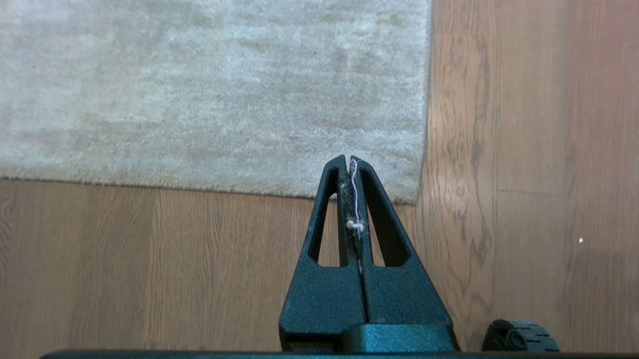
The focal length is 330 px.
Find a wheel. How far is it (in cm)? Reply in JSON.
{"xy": [513, 335], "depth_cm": 50.8}
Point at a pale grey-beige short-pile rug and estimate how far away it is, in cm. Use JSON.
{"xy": [173, 93], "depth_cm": 62.1}
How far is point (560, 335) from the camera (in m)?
0.594
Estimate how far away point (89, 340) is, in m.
0.599
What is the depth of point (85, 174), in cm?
61.3
